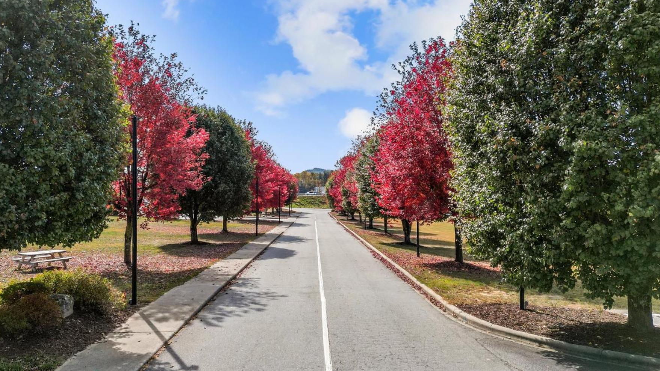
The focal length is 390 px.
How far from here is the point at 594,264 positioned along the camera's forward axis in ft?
24.0

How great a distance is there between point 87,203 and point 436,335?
7.44 metres

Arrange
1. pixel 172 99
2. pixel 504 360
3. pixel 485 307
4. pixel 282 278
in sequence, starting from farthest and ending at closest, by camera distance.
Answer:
1. pixel 172 99
2. pixel 282 278
3. pixel 485 307
4. pixel 504 360

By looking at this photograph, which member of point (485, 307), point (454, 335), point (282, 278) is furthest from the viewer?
point (282, 278)

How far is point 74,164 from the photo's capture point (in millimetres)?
7171

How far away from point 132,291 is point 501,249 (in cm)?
881

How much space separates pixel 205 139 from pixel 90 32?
12095 mm

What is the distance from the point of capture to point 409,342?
25.5 feet

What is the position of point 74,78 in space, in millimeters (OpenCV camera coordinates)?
(-4985, -2089, 7482)

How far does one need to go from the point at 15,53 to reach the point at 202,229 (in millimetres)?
32180

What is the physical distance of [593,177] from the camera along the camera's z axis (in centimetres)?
703

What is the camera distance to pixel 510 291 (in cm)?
1304

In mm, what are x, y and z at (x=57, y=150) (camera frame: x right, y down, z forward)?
(-4769, -609, 6710)

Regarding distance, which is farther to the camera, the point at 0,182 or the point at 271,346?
the point at 271,346

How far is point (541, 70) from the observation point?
7.98 m

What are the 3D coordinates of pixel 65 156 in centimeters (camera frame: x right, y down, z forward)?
(-449, -50, 650)

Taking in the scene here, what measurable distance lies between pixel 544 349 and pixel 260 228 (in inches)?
1341

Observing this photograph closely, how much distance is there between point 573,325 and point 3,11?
12520mm

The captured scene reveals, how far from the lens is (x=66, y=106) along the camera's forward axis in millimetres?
6940

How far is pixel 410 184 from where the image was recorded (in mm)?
16861

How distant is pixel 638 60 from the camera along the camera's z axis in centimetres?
676

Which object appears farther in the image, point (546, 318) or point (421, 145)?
point (421, 145)

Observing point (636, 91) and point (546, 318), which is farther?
point (546, 318)
